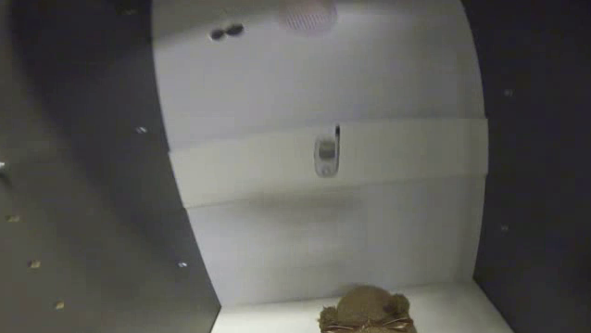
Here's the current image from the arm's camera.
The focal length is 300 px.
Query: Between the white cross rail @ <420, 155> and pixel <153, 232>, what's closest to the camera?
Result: pixel <153, 232>
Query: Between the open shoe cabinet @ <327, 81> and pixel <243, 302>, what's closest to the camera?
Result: the open shoe cabinet @ <327, 81>
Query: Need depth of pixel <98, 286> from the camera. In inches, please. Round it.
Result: 6 in
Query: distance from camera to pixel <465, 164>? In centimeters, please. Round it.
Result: 29 cm
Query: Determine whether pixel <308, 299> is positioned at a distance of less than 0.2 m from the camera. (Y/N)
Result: N
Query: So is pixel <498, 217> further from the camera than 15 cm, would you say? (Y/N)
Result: Y
